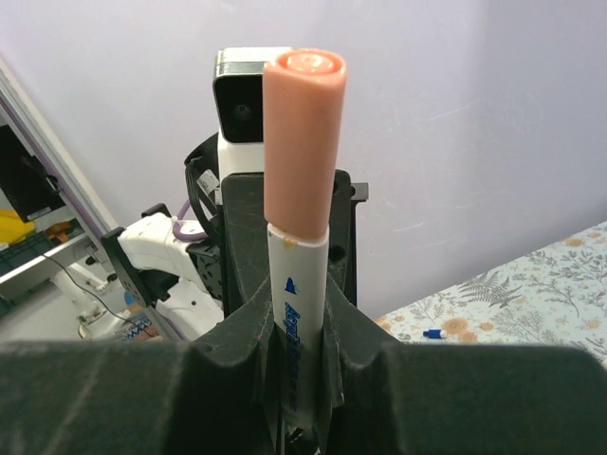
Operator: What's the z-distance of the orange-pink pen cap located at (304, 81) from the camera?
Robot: around 6.0 centimeters
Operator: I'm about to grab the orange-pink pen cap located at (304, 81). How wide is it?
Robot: around 1.4 centimeters
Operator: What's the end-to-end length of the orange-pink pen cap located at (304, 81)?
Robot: around 3.7 centimeters
